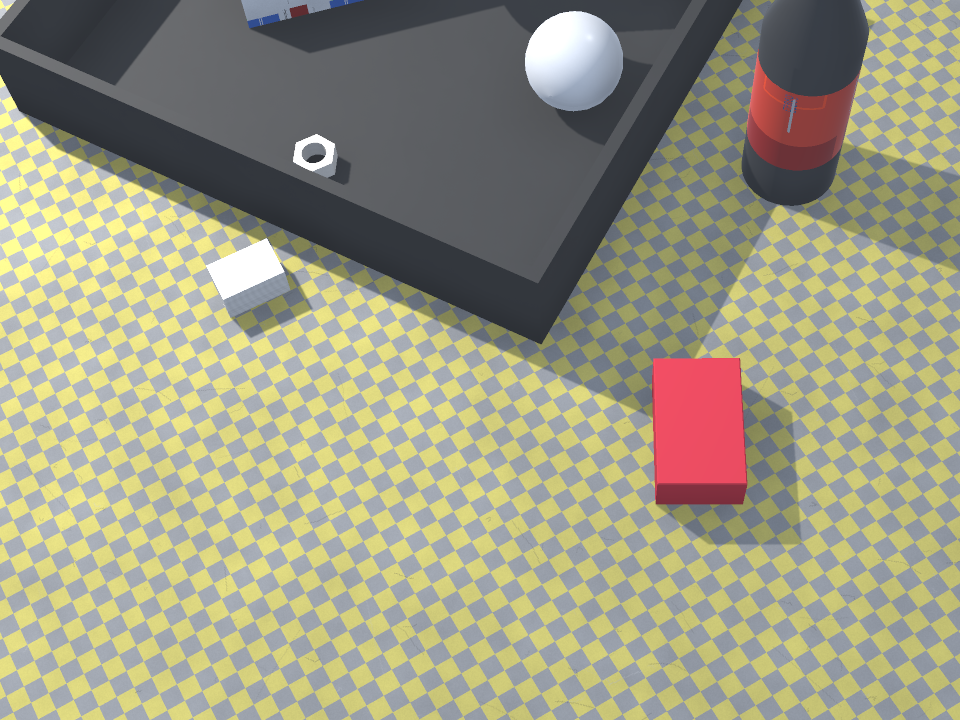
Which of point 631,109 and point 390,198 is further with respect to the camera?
point 390,198

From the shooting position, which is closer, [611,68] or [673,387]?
[673,387]

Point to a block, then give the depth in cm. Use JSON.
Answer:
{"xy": [698, 431], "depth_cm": 91.7}

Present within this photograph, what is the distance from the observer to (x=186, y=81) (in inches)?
42.90

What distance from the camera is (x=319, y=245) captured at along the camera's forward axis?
1.027 m

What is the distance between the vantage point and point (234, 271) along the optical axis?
0.994 m

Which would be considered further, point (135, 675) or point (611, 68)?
point (611, 68)

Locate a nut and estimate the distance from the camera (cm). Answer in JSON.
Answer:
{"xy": [316, 148], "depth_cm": 105.0}

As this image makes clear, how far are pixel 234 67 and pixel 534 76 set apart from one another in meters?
0.214

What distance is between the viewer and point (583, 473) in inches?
37.14

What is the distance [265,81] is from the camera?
3.562ft

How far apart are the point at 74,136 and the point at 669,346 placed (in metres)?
0.425

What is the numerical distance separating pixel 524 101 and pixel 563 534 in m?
0.306

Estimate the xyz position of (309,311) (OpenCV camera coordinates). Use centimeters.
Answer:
(-10.7, -3.0, 100.5)

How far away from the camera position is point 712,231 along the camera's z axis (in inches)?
39.92

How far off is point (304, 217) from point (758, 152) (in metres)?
0.284

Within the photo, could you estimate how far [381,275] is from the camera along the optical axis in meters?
1.014

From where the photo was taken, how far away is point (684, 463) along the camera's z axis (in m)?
0.909

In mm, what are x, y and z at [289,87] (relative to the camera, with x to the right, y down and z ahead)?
(-129, -184, 1082)
